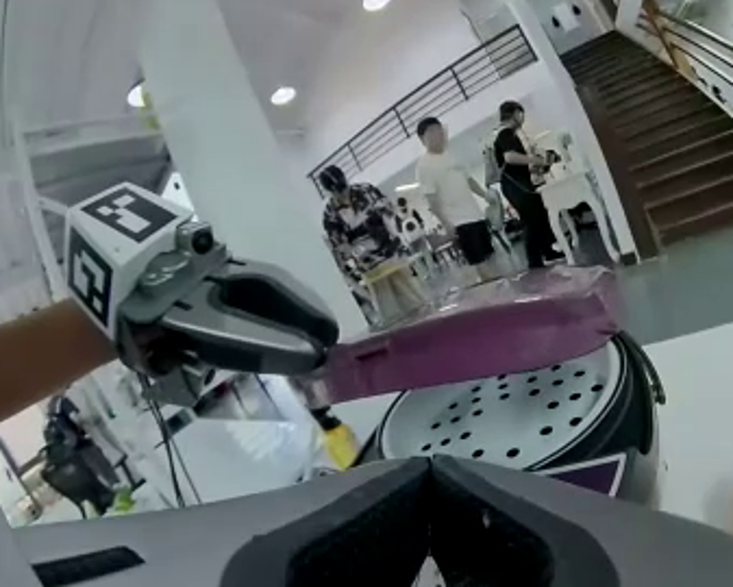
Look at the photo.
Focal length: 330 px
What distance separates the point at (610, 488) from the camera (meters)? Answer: 0.11 m
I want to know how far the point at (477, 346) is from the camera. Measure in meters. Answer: 0.15 m
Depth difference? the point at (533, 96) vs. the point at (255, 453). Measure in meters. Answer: 3.46 m
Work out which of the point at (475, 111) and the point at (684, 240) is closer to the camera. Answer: The point at (684, 240)
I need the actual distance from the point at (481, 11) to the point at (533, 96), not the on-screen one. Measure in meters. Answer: 2.34 m
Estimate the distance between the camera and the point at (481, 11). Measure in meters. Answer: 5.13 m
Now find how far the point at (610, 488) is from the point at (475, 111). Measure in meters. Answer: 6.84 m
